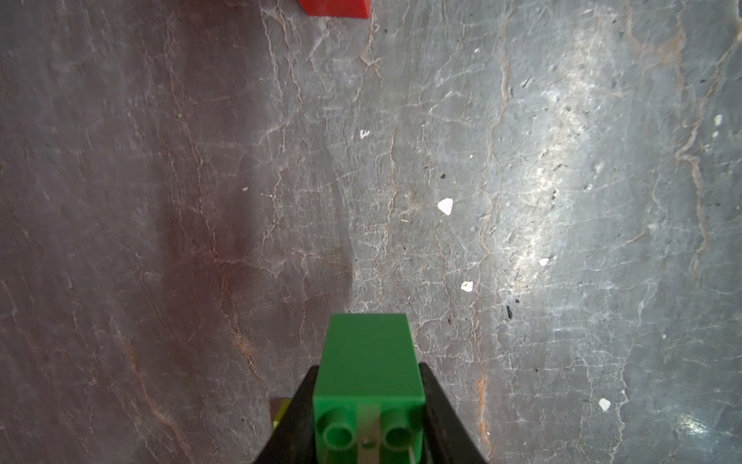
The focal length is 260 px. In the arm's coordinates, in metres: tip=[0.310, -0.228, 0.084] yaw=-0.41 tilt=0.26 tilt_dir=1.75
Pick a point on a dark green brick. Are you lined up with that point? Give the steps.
Dark green brick: at (367, 353)
Where the gripper would land: (368, 377)
Gap right in the image ≈ 0.000 m
Gap up in the image ≈ 0.015 m
Image right, in the arm's axes = (cos(yaw), sin(yaw)) = (cos(-0.41), sin(-0.41)) = (0.917, -0.399)
Image up, in the arm's axes = (-sin(yaw), cos(yaw)) = (0.399, 0.917)
Move = gap right × image right + gap up × image up = 0.000 × (0.917, -0.399) + 0.015 × (0.399, 0.917) = (0.006, 0.014) m
Target = tip + move = (0.310, -0.228) + (0.006, 0.014) = (0.316, -0.214) m
Length of the move = √(0.006² + 0.014²) = 0.015 m
Lined up (within 0.02 m)? 0.015 < 0.02, so yes
